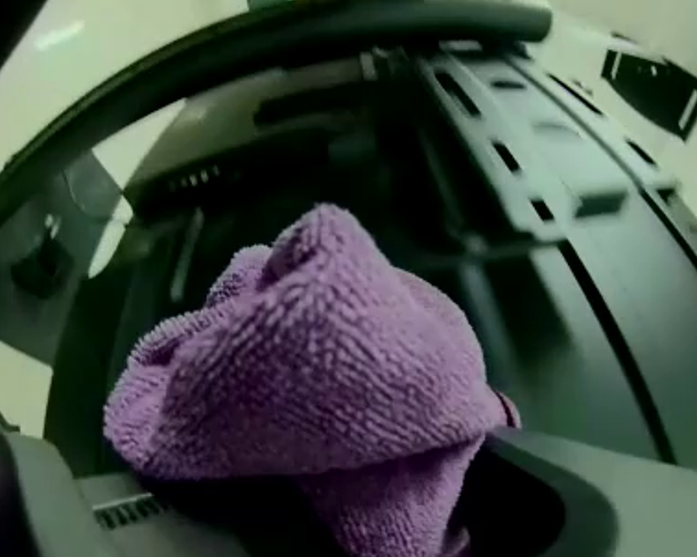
Is the purple cloth seen at x=310, y=367 less than 10 centimeters out from the lens? (Y/N) Answer: Y.
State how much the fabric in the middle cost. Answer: Can't tell from the photo.
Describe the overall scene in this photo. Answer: A crumpled, fuzzy textile sits in the middle of the view, close to the camera. Behind it are dark panels and a pale metal-looking rail with slots, all curved by a wide-angle lens. The pale areas of the image have a greenish tint.
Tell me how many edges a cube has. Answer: A cube has 12 edges.
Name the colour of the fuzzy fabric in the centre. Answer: Purple.
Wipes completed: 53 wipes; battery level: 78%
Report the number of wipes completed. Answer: 53 wipes have been completed.
